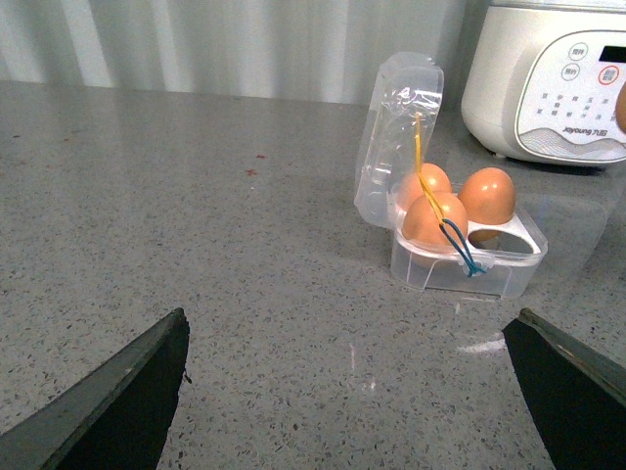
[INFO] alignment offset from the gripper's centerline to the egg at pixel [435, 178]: Right 8.2 centimeters / down 3.4 centimeters.
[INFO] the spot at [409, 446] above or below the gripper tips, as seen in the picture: Below.
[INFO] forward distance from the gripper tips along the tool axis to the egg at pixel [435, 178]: 19.4 centimeters.
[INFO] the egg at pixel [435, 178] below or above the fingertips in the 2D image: Above.
